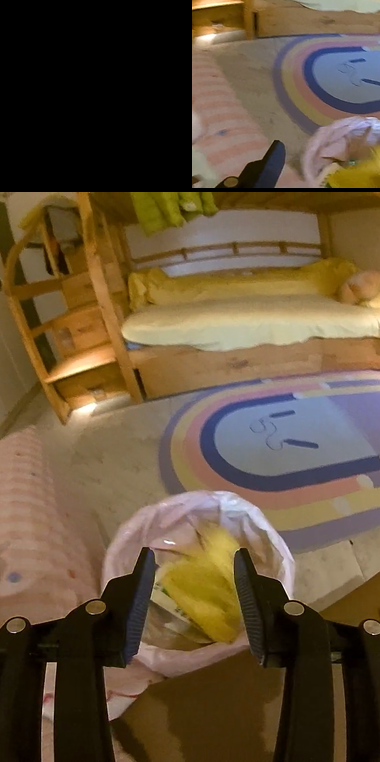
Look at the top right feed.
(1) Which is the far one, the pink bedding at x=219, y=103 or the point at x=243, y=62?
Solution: The point at x=243, y=62.
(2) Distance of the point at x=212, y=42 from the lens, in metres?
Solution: ~1.268 metres.
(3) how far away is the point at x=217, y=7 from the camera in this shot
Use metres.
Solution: ~1.204 metres.
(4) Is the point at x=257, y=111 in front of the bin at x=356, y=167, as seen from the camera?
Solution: Nope.
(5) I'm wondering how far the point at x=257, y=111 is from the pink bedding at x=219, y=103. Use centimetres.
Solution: ~54.0 centimetres.
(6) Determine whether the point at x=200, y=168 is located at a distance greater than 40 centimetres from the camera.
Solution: Nope.
